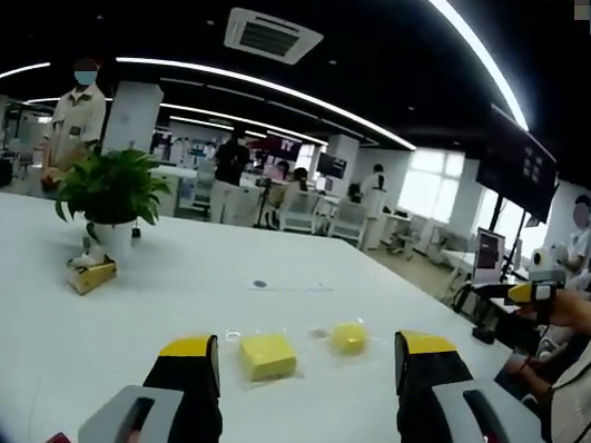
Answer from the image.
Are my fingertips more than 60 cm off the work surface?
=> no
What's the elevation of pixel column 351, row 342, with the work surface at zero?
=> around 3.2 cm
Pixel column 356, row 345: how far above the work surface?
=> around 2.6 cm
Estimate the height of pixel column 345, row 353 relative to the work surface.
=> around 0.0 cm
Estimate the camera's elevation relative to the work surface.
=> around 34.8 cm
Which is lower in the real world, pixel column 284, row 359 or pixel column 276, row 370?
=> pixel column 276, row 370
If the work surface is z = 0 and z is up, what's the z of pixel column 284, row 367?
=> around 1.8 cm
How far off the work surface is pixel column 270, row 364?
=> around 3.5 cm
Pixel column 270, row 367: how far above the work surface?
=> around 2.8 cm
